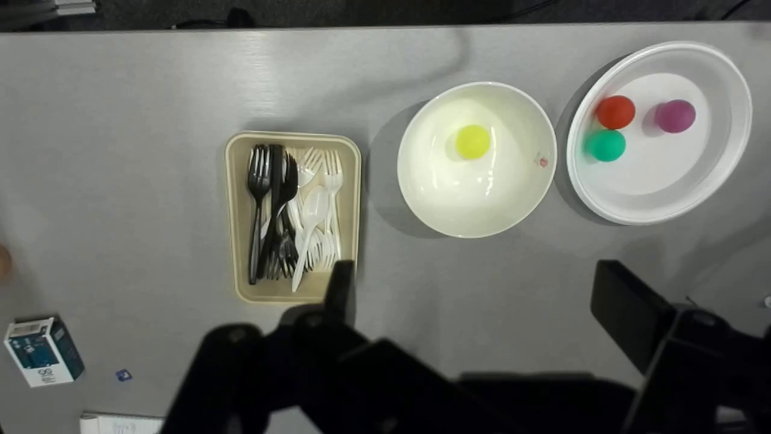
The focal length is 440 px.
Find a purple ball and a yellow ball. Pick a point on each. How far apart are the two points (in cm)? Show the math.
Purple ball: at (676, 113), depth ≈ 52.9 cm
Yellow ball: at (472, 142), depth ≈ 51.9 cm
Gap across the image ≈ 24.8 cm
Depth gap = 52.9 - 51.9 = 1.0 cm
Distance = sqrt(gap across the image^2 + depth gap^2) = sqrt(24.8^2 + 1.0^2) = 24.8 cm
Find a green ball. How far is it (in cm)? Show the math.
Pixel: (606, 142)
Edge pixels: (605, 129), (605, 161)
Span in pixels = 161 - 129 = 32 px
Real span ≈ 3.9 cm
Distance = focal length * real span / span in pixels = 440 * 3.9 / 32 = 53.6 cm
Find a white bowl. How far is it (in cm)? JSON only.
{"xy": [470, 196], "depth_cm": 56.2}
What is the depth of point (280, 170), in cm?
53.6
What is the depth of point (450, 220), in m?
0.539
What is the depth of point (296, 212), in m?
0.563
